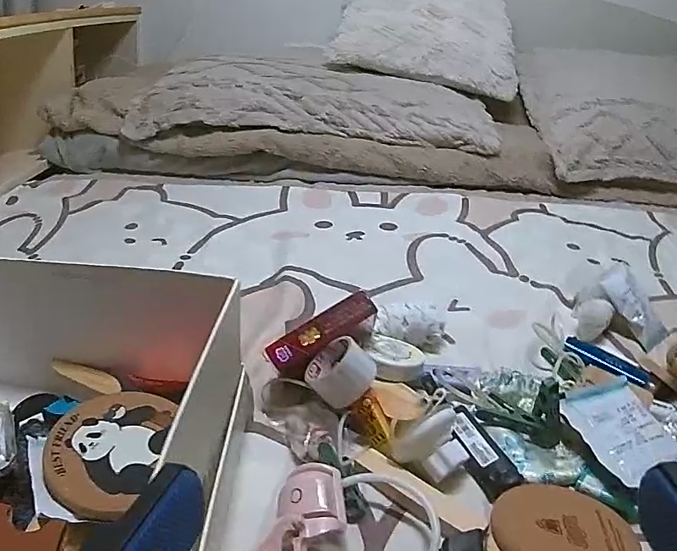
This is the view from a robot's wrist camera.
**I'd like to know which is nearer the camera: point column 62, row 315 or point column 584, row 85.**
Point column 62, row 315.

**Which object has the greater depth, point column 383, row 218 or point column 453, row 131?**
That would be point column 453, row 131.

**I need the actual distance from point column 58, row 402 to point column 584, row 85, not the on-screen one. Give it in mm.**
Somewhere around 1055 mm.

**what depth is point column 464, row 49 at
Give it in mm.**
955 mm or so.

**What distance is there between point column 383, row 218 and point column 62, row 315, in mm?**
It's about 473 mm.

